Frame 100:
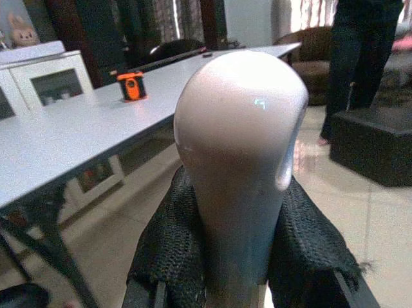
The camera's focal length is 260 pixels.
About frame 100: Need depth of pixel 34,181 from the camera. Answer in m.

The depth is 0.415 m.

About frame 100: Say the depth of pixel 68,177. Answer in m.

Approximately 0.440 m.

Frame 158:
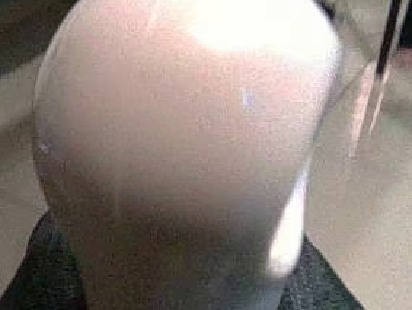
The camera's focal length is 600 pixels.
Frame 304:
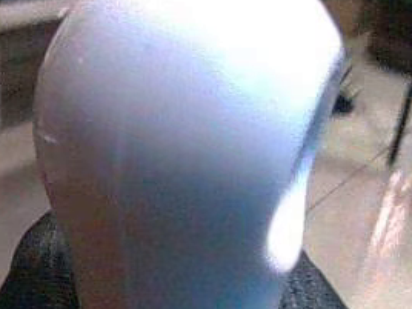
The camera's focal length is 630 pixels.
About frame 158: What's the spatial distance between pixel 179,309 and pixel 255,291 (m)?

About 0.008 m, straight-line.

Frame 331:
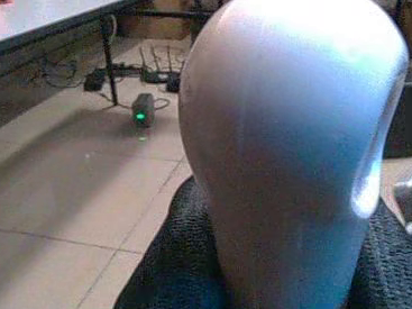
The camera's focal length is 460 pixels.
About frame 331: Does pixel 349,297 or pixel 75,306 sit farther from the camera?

My answer is pixel 75,306.

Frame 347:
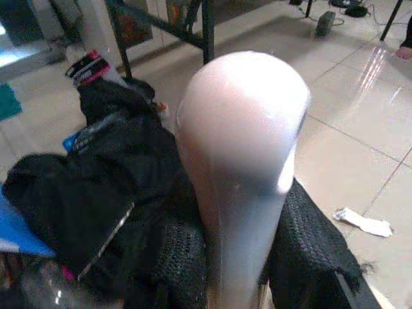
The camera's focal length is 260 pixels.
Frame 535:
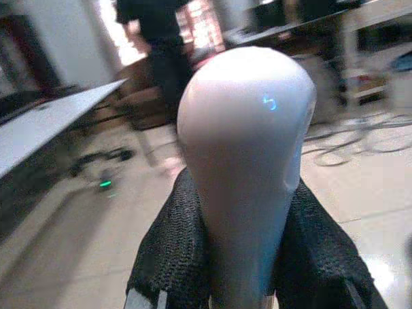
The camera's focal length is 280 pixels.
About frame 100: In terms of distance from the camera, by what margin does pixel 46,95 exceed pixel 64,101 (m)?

About 0.168 m.

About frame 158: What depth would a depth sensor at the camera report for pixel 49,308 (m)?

That's 0.063 m.

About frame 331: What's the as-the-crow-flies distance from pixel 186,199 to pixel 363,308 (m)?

That's roughly 0.031 m.

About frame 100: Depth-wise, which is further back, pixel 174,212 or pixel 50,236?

It would be pixel 50,236.

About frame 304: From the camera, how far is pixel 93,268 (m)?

That's 0.056 m.

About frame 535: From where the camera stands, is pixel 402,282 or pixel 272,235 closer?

Pixel 272,235 sits closer.

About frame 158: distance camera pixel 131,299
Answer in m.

About 0.055 m from the camera.

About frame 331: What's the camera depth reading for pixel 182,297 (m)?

0.061 m or so.

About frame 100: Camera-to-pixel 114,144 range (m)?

I'd say 0.506 m.

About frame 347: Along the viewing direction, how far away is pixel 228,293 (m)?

0.073 m or so.

